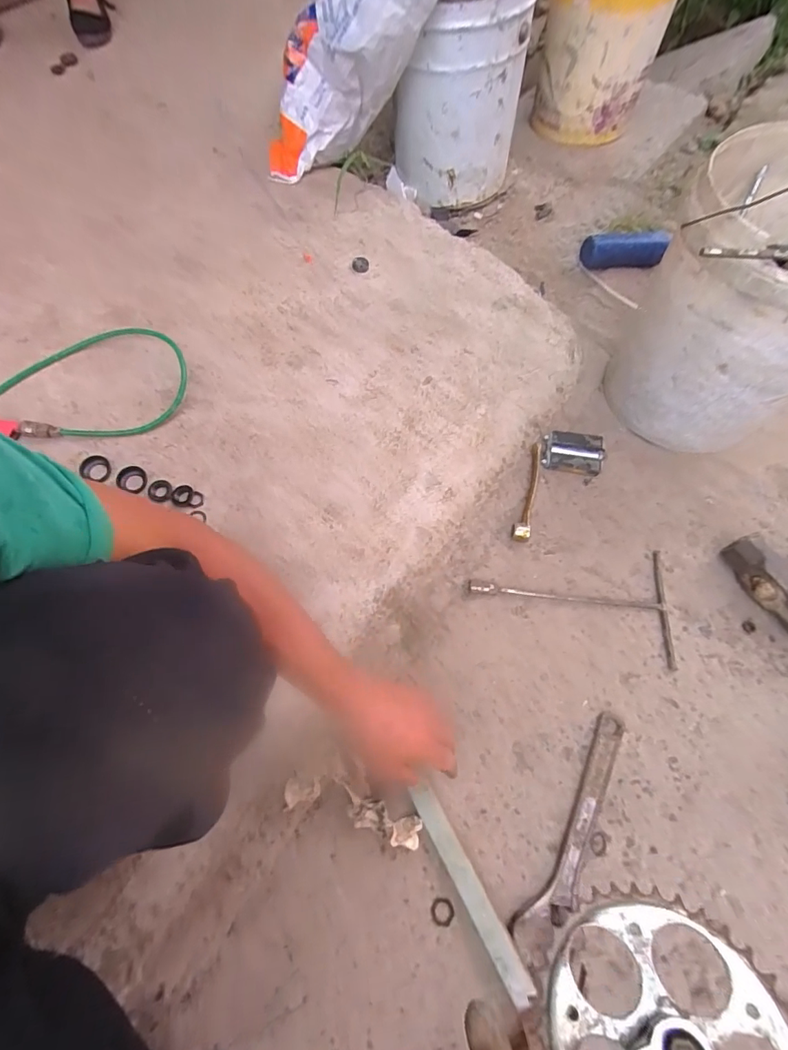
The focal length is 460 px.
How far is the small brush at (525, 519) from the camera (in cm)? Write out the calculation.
Edge pixels: (534, 444), (519, 543)
True size parallel to the image plane ~ 16.7 cm
Size in pixels = sqrt((534 - 519)**2 + (543 - 444)**2) = 100 px
Depth = focal length * true size / size in pixels = 460 * 16.7 / 100 = 76.8 cm
